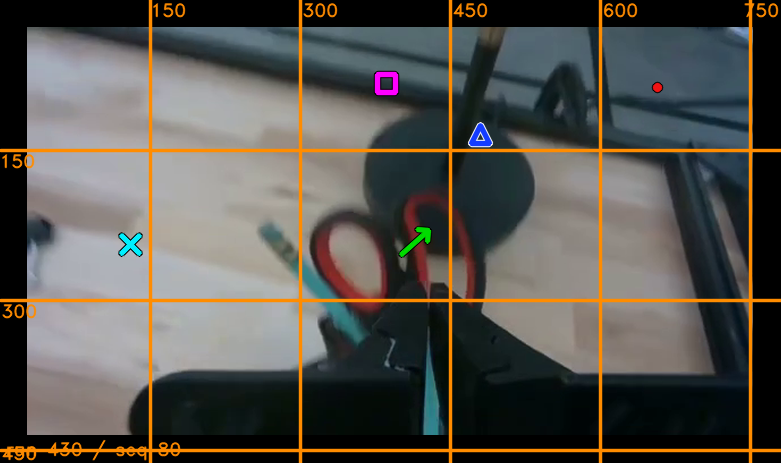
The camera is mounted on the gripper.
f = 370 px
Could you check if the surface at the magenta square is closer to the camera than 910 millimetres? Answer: Yes
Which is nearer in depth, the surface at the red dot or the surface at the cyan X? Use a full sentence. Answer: Comparing the surface at the red dot and the surface at the cyan X, the smaller distance from the camera belongs to the surface at the cyan X.
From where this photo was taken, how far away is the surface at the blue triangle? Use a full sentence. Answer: The surface at the blue triangle is at a depth of 356 millimetres.
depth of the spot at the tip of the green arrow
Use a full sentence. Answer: The camera sees the spot at the tip of the green arrow at a depth of 296 millimetres.
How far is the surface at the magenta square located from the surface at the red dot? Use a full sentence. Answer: The real-world distance between the surface at the magenta square and the surface at the red dot is approximately 2198 millimetres.
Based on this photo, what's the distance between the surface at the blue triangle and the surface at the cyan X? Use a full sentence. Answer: The straight-line distance between the surface at the blue triangle and the surface at the cyan X is 320 millimetres.
